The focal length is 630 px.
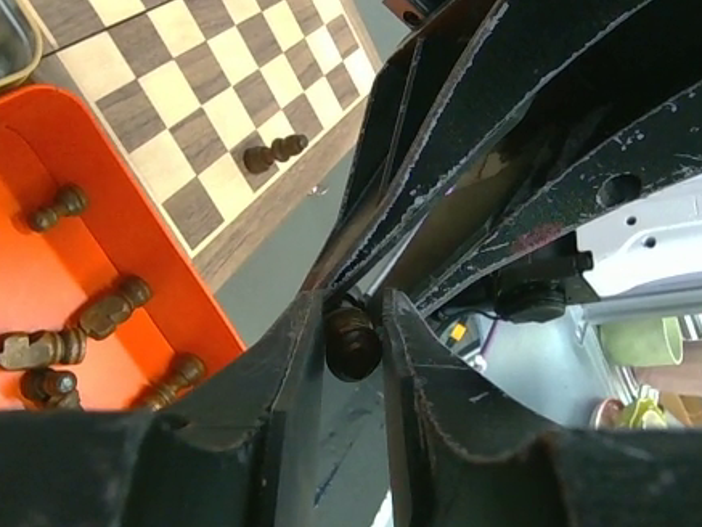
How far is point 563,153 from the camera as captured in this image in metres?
0.14

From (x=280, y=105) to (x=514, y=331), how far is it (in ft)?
1.29

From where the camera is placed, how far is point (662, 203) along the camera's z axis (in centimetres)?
41.6

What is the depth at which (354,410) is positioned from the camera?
1.485 feet

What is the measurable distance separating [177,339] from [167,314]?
0.71 inches

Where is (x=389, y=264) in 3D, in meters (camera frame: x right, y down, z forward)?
(0.011, 0.000, 0.174)

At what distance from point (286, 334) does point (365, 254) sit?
43 millimetres

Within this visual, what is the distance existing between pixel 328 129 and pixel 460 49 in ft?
0.96

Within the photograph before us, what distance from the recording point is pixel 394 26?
59.1cm

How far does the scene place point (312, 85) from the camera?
0.44 metres

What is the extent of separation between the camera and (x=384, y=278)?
6.61 inches

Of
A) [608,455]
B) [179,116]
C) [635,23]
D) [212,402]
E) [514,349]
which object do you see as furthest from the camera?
[514,349]

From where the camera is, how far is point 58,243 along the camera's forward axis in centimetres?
30.0

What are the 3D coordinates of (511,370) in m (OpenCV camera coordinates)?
(0.167, 0.111, 0.662)

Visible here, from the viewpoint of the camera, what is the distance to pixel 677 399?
1.10 metres

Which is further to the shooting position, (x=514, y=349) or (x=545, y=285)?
(x=514, y=349)

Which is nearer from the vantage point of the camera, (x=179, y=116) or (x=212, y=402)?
(x=212, y=402)

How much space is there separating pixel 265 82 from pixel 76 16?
129 mm

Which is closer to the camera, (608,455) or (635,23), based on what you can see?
(608,455)

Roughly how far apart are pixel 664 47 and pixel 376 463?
385 millimetres

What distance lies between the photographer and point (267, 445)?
6.8 cm

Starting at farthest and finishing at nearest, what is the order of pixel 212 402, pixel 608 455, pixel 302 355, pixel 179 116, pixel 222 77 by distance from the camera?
pixel 222 77 → pixel 179 116 → pixel 302 355 → pixel 212 402 → pixel 608 455

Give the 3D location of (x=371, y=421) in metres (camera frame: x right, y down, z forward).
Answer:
(0.015, 0.115, 0.466)
